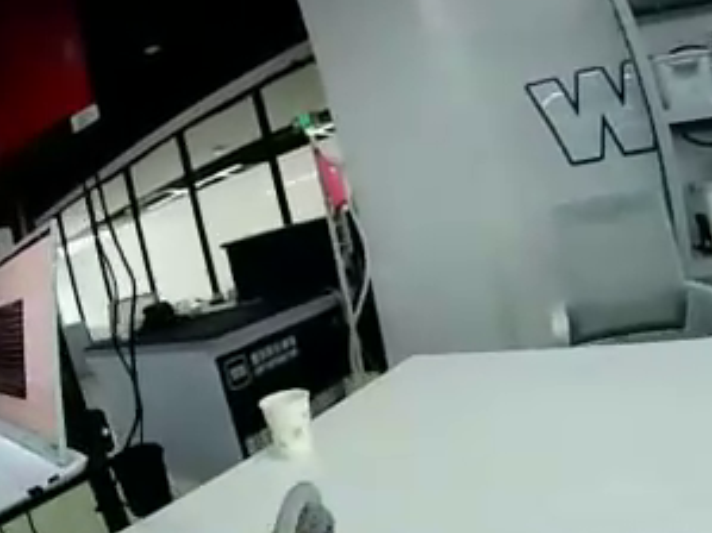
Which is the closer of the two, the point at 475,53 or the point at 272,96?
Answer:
point at 475,53
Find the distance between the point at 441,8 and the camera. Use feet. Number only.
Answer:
8
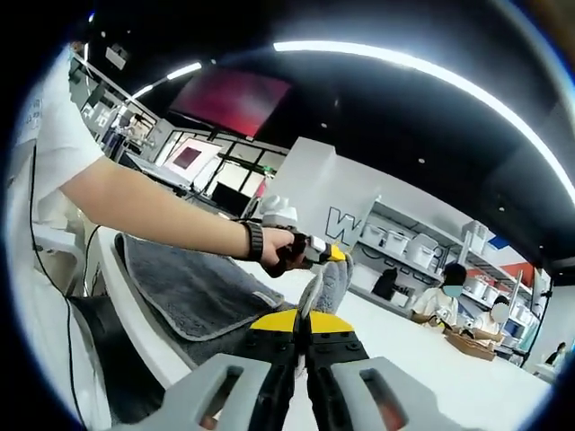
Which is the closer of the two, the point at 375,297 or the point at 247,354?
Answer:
point at 247,354
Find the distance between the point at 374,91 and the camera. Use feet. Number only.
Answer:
6
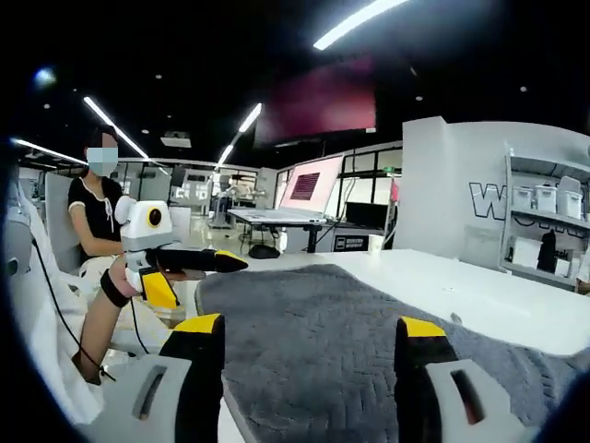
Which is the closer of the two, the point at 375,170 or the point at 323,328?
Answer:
point at 323,328
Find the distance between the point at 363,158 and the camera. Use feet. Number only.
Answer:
14
